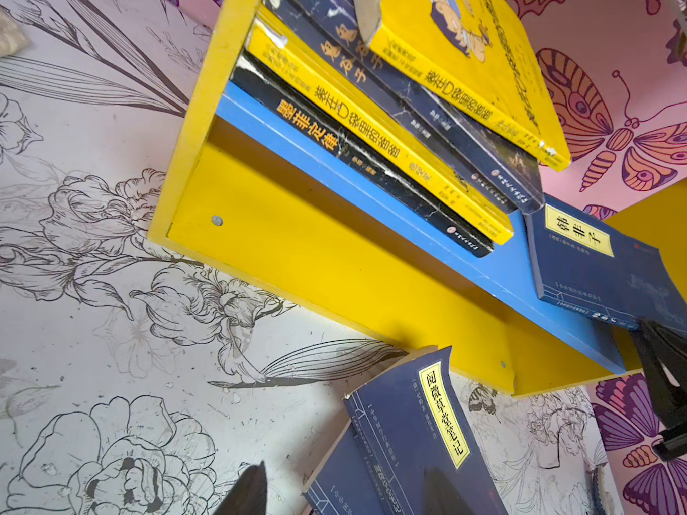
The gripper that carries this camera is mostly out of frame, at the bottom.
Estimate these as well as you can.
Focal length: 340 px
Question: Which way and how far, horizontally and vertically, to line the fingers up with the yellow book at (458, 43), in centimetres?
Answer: right by 7.1 cm, then up by 12.1 cm

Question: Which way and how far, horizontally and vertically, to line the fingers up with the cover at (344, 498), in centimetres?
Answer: right by 0.2 cm, then down by 14.7 cm

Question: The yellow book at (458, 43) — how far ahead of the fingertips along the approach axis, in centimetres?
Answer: ~17.8 cm

